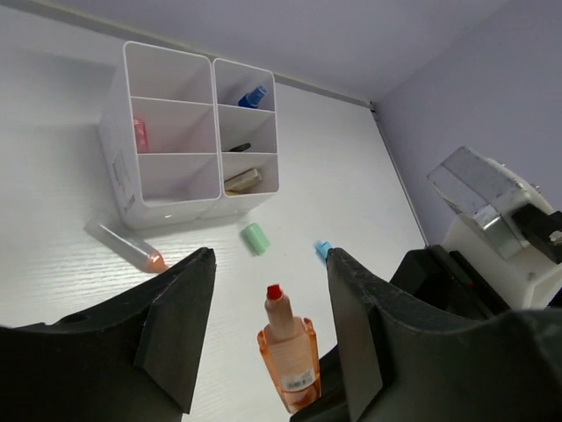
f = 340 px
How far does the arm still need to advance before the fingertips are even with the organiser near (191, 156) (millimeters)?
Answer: 206 millimeters
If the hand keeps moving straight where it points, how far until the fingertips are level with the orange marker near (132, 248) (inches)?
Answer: 5.1 inches
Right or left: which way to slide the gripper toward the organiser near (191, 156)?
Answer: Left
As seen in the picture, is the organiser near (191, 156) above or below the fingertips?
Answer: Above
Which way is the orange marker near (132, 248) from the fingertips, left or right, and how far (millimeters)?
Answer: 160 millimeters to the left
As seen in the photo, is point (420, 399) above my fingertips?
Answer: No
